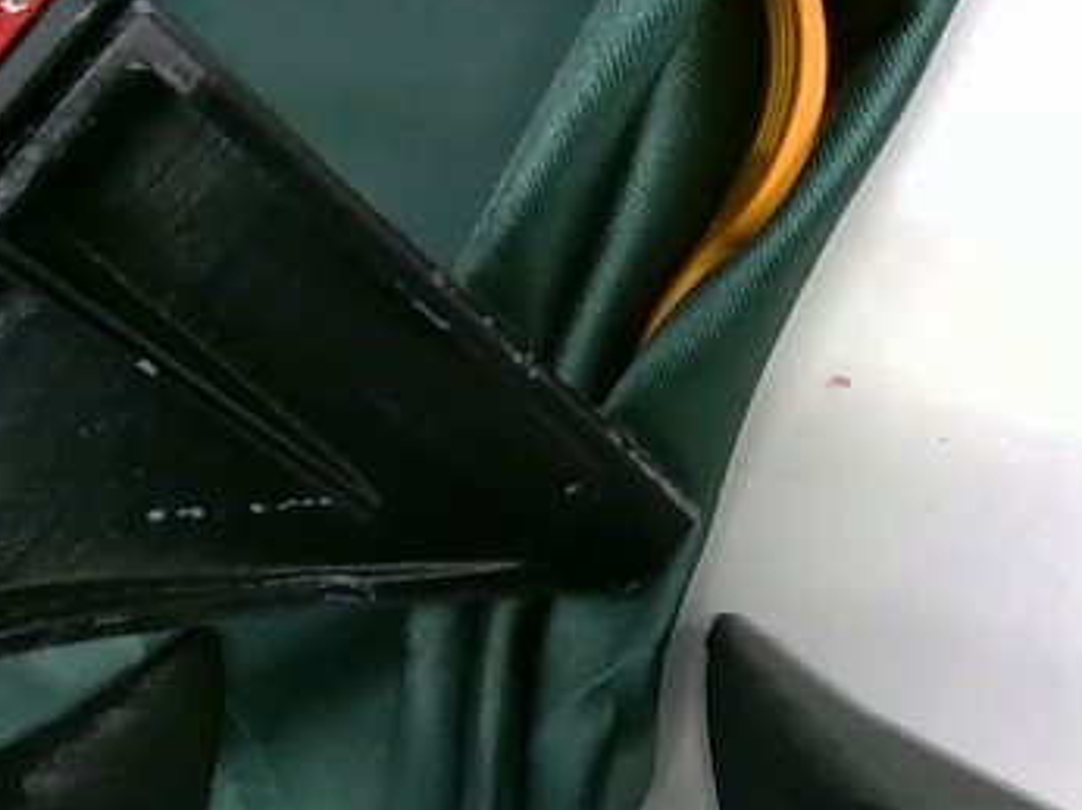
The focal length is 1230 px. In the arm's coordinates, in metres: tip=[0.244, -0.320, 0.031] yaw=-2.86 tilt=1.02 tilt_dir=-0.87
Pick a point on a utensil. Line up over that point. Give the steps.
Utensil: at (780, 79)
Where the gripper would land: (496, 639)
Offset right in the picture: about 0.038 m
Offset up in the picture: about 0.064 m
Picture right, in the arm's axes = (cos(yaw), sin(yaw)) = (cos(-2.86), sin(-2.86)) = (-0.961, -0.278)
Picture up, in the arm's axes = (-sin(yaw), cos(yaw)) = (0.278, -0.961)
Move = offset right * picture right + offset up * picture up = 0.038 * (-0.961, -0.278) + 0.064 * (0.278, -0.961) = (-0.019, -0.072) m
New position = tip + move = (0.244, -0.320) + (-0.019, -0.072) = (0.225, -0.392) m
Distance to move = sqrt((-0.019)^2 + (-0.072)^2) = 0.074 m
Lined up before moving (within 0.02 m)? 0.074 >= 0.02, so no
